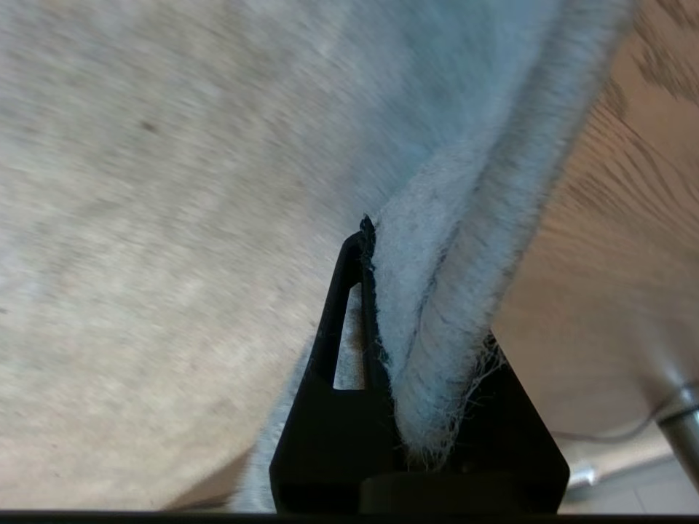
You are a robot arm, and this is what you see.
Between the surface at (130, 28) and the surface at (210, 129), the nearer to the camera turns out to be the surface at (130, 28).
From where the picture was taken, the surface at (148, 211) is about 24.4 centimetres away.
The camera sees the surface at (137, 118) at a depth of 20.4 centimetres.
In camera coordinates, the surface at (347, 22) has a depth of 18.8 centimetres.
